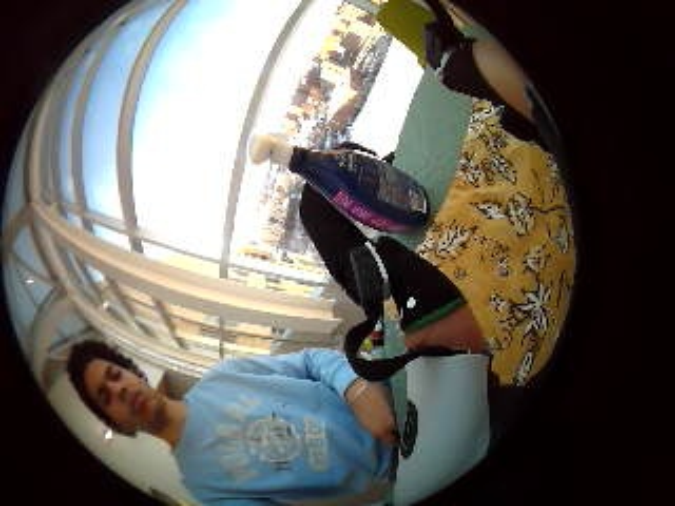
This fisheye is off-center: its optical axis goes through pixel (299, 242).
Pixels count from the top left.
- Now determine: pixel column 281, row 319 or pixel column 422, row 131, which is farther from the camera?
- pixel column 281, row 319
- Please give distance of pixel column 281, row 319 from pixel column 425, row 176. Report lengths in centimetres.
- 136.6 centimeters
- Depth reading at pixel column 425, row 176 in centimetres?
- 22.2 centimeters
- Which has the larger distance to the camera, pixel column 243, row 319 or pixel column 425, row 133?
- pixel column 243, row 319
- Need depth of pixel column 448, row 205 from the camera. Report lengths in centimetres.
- 17.6 centimeters
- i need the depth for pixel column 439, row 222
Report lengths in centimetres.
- 18.4 centimeters
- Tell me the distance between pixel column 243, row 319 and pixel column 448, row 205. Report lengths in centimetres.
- 146.0 centimeters
